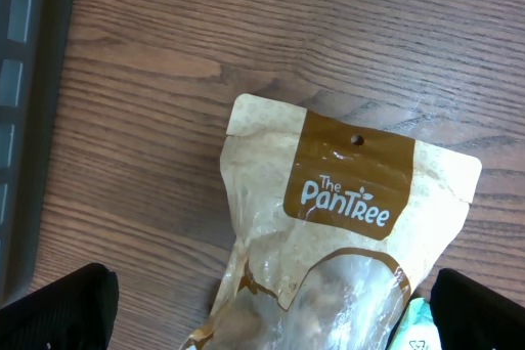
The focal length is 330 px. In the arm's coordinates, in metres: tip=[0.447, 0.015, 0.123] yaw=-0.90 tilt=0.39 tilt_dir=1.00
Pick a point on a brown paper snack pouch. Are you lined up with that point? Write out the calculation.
Brown paper snack pouch: at (349, 194)
Spot straight below the gripper: (290, 213)
Gap right in the picture ~ 0.032 m
Gap up in the picture ~ 0.010 m
Picture right, in the arm's axes = (cos(yaw), sin(yaw)) = (cos(-0.90), sin(-0.90)) = (0.622, -0.783)
Picture up, in the arm's axes = (-sin(yaw), cos(yaw)) = (0.783, 0.622)
Move = gap right * picture right + gap up * picture up = 0.032 * (0.622, -0.783) + 0.010 * (0.783, 0.622) = (0.028, -0.019) m
Goal = tip + move = (0.447, 0.015) + (0.028, -0.019) = (0.475, -0.004) m
Length of the move = sqrt(0.028**2 + (-0.019)**2) = 0.034 m
Lined up (within 0.02 m)? 0.034 >= 0.02, so no
